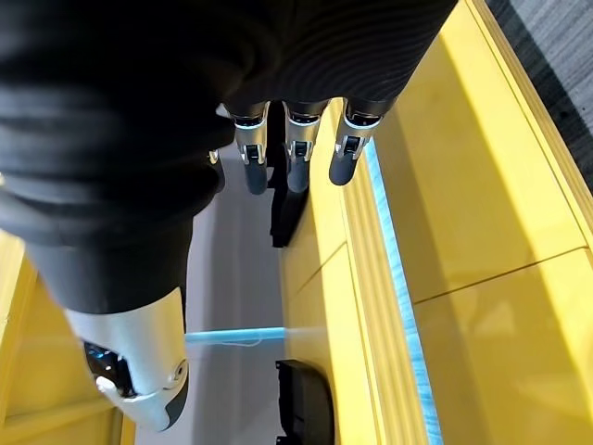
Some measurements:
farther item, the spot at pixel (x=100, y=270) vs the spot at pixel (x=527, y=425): the spot at pixel (x=527, y=425)
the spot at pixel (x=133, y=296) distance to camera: 63 millimetres
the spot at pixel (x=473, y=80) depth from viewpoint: 514 millimetres
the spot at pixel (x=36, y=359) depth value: 285 millimetres
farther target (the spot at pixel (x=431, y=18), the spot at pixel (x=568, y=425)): the spot at pixel (x=568, y=425)
